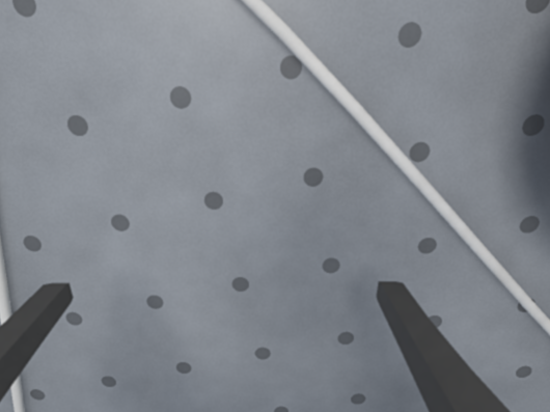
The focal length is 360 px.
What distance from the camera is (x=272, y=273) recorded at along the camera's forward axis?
0.15 meters

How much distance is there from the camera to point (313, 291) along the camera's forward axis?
157 millimetres

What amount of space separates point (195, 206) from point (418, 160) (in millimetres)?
88

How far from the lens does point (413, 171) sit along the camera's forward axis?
0.440 ft

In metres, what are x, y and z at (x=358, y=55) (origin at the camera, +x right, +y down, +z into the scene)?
(0.028, -0.051, 0.124)

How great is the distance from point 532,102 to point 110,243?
0.17 m

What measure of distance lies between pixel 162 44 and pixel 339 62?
0.06 meters

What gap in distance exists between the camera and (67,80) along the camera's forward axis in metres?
0.12

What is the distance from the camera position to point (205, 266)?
15.1cm

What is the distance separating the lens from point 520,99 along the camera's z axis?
13.0 cm

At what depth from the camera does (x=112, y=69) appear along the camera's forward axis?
123 mm

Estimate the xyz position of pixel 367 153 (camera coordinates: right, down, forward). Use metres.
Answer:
(0.035, -0.019, 0.136)

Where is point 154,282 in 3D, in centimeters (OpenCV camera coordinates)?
(-5.3, 3.4, 15.4)

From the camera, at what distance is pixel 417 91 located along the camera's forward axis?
0.13 m

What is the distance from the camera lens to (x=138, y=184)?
0.452ft

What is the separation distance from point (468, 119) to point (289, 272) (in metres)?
0.09
